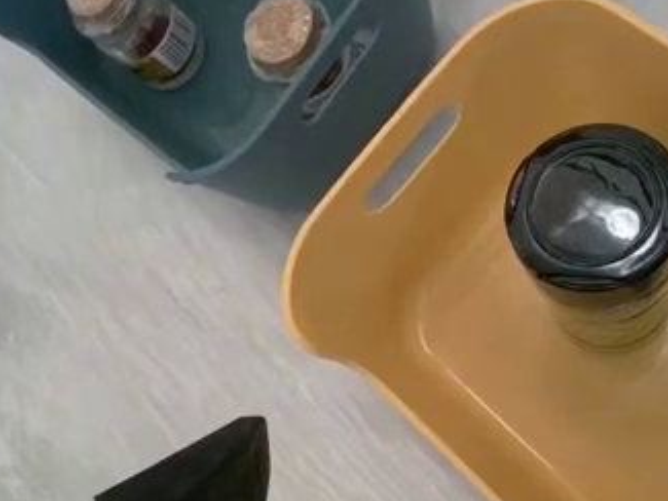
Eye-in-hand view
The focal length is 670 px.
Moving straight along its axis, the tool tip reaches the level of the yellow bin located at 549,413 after 13.3 cm.
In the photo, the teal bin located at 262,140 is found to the left of the gripper.
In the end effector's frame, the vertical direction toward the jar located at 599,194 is up.
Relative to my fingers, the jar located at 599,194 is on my right.
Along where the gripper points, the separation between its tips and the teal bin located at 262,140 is 15.0 cm.
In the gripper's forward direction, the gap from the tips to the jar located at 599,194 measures 6.6 cm.
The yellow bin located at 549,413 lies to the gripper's right.
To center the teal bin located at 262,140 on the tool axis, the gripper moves 6.3 cm left and 3.6 cm up.
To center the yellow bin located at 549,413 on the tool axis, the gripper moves 4.3 cm right and 6.4 cm down.
